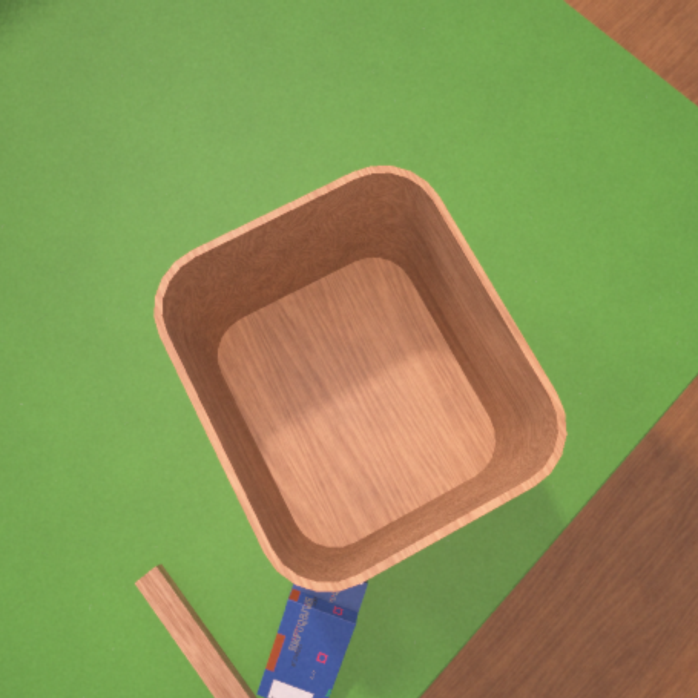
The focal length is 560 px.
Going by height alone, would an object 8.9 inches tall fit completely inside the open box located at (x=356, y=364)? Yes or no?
No
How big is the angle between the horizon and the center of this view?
78°
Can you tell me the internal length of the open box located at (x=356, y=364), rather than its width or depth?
8.0 inches
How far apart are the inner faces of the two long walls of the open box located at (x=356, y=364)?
6.9 inches
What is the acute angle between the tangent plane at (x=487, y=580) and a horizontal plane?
0°
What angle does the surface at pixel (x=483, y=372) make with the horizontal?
90°
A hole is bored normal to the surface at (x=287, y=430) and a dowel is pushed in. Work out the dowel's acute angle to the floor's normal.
0°
